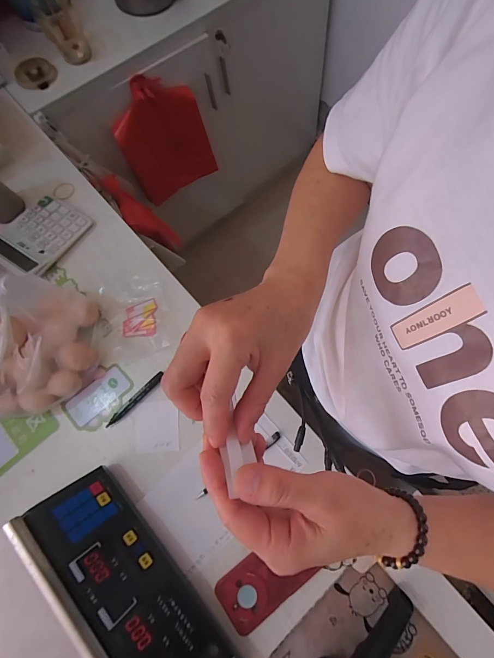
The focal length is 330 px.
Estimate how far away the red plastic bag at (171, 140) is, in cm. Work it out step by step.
Edges: (134, 75), (188, 184)
Actual size ~ 35.9 cm
Apparent size = sqrt((188 - 134)**2 + (184 - 75)**2) = 122 px
Distance from the camera = focal length * actual size / apparent size = 330 * 35.9 / 122 = 97.1 cm
